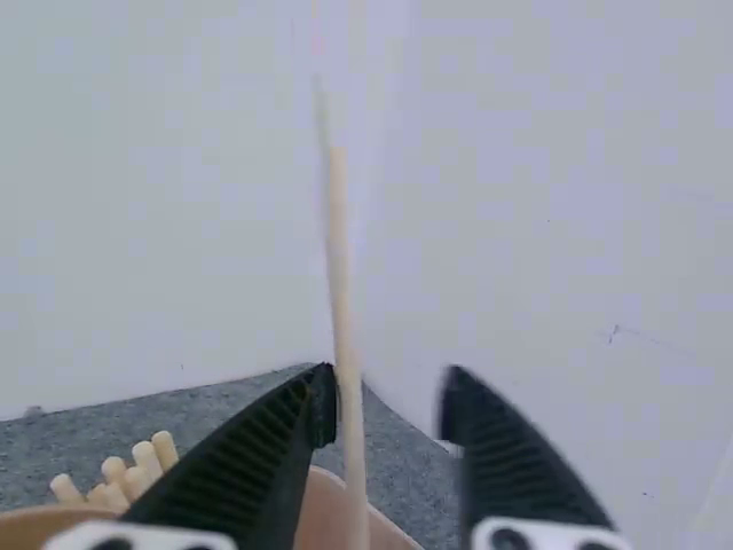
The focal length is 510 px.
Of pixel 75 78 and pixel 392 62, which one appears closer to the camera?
pixel 75 78

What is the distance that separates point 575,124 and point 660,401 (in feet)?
0.69

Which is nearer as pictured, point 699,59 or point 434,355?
point 699,59

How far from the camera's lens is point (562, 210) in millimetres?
405

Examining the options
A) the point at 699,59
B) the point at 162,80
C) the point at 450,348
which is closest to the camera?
the point at 699,59

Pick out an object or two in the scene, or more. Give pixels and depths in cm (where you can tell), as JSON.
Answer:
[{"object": "upright chopstick", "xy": [340, 287]}, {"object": "white wall", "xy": [550, 172], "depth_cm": 40.9}]

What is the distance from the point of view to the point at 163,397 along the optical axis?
1.633 feet

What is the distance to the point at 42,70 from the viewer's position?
0.36 m

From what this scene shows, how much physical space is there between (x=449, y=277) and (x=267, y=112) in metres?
0.23

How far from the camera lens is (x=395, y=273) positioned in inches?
21.07

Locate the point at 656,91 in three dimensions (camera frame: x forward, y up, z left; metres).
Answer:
(0.353, 0.126, -0.190)

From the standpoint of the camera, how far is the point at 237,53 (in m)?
0.43

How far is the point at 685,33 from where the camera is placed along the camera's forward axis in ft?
1.11

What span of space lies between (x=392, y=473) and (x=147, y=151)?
0.34 m

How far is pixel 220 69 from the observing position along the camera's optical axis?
43.1 centimetres

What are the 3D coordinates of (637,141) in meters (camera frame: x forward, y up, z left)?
(0.364, 0.094, -0.182)

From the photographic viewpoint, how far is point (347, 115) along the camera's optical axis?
0.52 metres

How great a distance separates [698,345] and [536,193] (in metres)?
0.16
